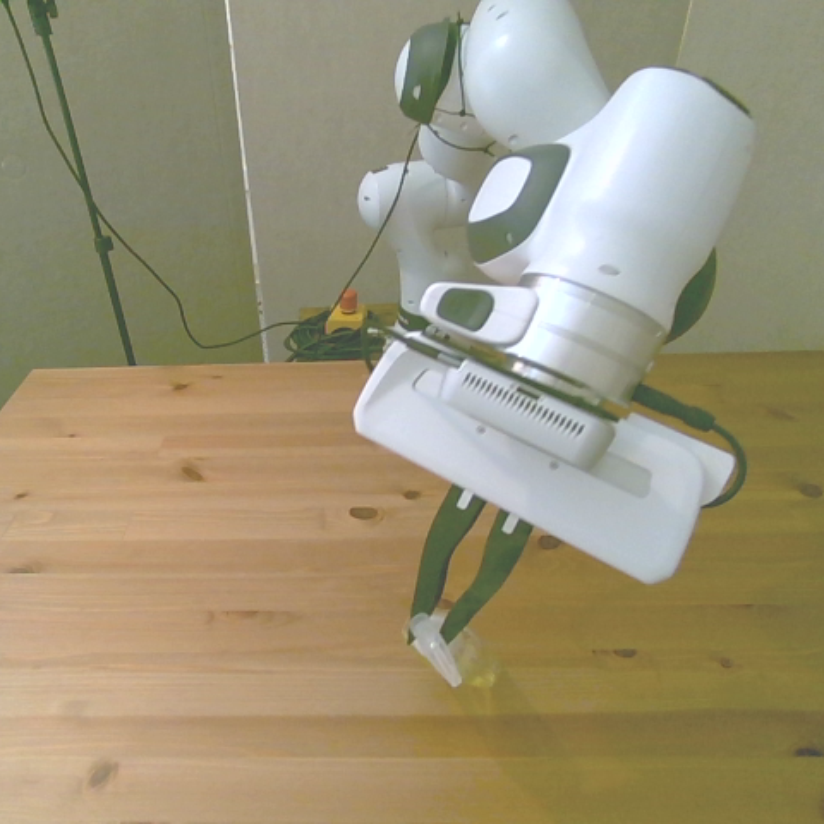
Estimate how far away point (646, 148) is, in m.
0.340
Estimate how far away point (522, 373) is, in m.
0.371
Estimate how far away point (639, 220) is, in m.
0.340
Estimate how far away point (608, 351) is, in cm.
34.6
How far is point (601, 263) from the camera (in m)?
0.347
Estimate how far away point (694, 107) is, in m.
0.336
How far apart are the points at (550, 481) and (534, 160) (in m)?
0.189
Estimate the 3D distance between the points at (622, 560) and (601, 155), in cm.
21.4
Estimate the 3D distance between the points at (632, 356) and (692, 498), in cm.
7.8
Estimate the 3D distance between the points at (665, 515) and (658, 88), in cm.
22.0
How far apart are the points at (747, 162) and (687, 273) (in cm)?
6.3
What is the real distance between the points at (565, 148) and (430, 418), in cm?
17.6
